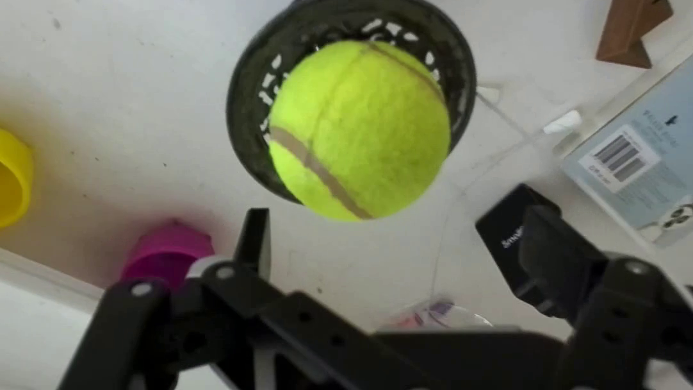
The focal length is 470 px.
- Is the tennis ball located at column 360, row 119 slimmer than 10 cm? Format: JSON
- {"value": true}
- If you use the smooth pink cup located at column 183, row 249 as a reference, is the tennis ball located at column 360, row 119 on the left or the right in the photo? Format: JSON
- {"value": "right"}
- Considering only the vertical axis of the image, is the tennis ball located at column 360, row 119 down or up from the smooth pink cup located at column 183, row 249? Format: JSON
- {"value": "up"}
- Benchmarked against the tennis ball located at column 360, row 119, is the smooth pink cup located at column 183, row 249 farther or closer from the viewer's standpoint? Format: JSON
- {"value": "farther"}
